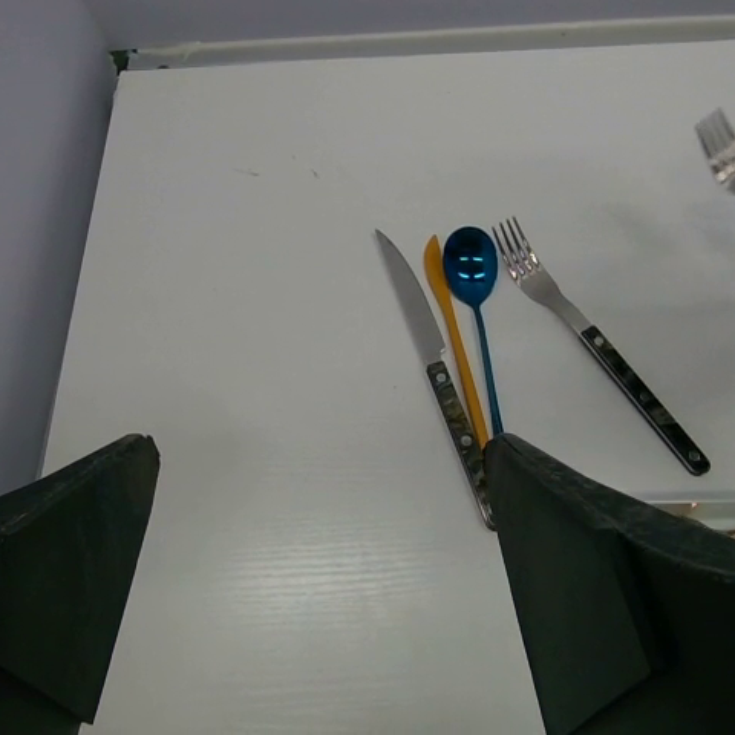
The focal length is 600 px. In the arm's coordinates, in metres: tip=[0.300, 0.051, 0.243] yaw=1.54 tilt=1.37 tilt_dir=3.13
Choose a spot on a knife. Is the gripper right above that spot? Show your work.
Knife: pixel (421, 322)
Spot straight below the gripper: (360, 583)
Error right in the picture: about 0.047 m
Error up in the picture: about 0.175 m
Picture right, in the arm's axes = (cos(yaw), sin(yaw)) = (cos(1.54), sin(1.54)) = (0.031, 1.000)
Picture up, in the arm's axes = (-sin(yaw), cos(yaw)) = (-1.000, 0.031)
Move = error right * picture right + error up * picture up = 0.047 * (0.031, 1.000) + 0.175 * (-1.000, 0.031) = (-0.174, 0.052) m
Goal = tip + move = (0.300, 0.051) + (-0.174, 0.052) = (0.126, 0.103) m
Length of the move = sqrt((-0.174)^2 + 0.052^2) = 0.182 m
Lined up (within 0.02 m)? 0.182 >= 0.02, so no
